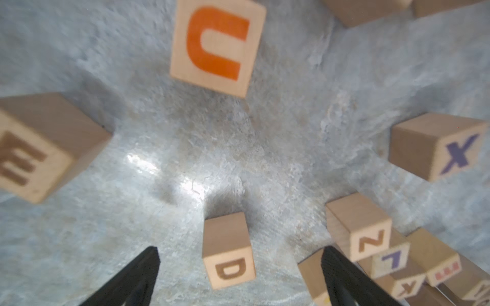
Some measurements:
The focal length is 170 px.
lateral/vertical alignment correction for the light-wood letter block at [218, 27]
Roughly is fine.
Roughly 8mm left and 99mm up.
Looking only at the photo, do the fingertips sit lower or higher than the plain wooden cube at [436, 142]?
In the photo, the fingertips appear lower than the plain wooden cube at [436, 142].
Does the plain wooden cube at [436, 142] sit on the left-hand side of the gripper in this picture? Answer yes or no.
No.
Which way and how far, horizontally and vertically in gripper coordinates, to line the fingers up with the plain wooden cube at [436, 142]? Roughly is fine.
Move 110mm right and 51mm up.
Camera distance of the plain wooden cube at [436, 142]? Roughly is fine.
I'd estimate 96mm.
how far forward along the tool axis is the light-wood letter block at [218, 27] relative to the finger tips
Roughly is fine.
9mm more.
